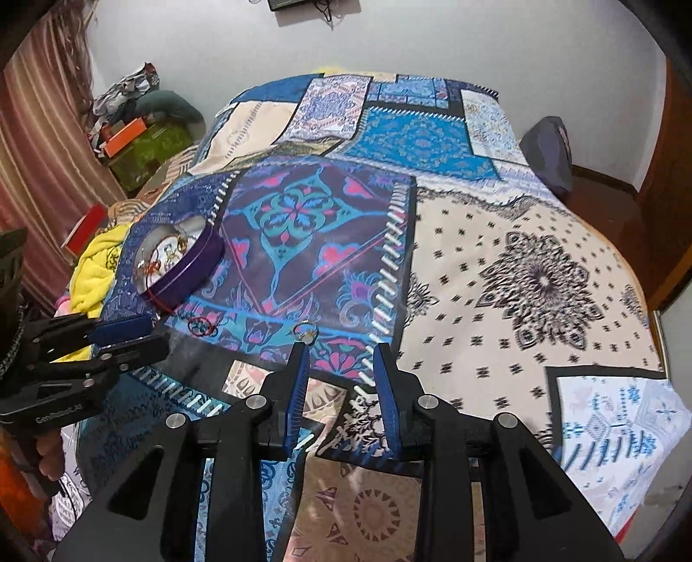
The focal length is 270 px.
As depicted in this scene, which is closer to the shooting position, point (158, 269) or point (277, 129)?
point (158, 269)

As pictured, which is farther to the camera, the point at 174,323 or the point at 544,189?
the point at 544,189

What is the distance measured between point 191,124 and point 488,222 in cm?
191.0

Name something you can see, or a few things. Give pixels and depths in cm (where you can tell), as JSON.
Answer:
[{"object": "heart-shaped tin", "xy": [182, 264], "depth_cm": 20.5}, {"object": "patchwork bedspread", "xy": [498, 242], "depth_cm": 18.6}, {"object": "ring", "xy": [304, 332]}]

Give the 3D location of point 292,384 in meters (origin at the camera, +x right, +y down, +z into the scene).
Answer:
(-0.016, 0.034, 0.088)

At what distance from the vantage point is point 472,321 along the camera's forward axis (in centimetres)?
14.1

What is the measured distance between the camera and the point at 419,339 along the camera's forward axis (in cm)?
16.9

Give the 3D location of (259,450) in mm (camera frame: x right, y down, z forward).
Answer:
(-22, 46, 62)

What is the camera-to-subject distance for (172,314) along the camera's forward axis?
21.2 cm

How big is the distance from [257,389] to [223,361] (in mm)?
38

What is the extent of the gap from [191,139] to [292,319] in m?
1.89

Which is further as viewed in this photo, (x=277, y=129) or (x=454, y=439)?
(x=277, y=129)

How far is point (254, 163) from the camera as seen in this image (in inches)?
12.35

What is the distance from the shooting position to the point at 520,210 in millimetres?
210

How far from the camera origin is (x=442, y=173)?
348mm

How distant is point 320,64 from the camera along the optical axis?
1.02m

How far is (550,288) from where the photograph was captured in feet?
0.44

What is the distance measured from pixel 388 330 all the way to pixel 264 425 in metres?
0.13
